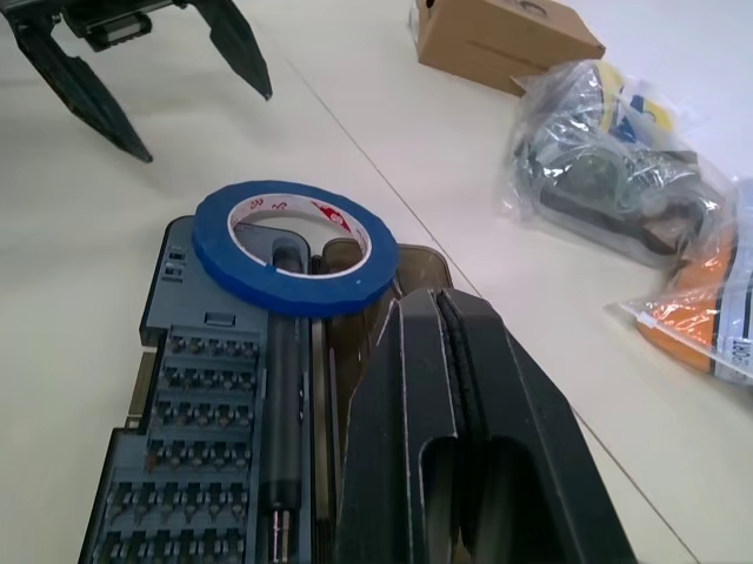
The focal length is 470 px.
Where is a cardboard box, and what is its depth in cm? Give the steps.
Location: (487, 41)
Edges: (417, 47), (604, 47)
Size in pixels = 604 − 417 = 187 px
Real size ≈ 21.8 cm
Distance from the camera = focal length × real size ÷ size in pixels = 470 × 21.8 ÷ 187 = 54.8 cm
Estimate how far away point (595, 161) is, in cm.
40.1
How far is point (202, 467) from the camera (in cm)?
18.4
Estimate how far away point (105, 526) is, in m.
0.16
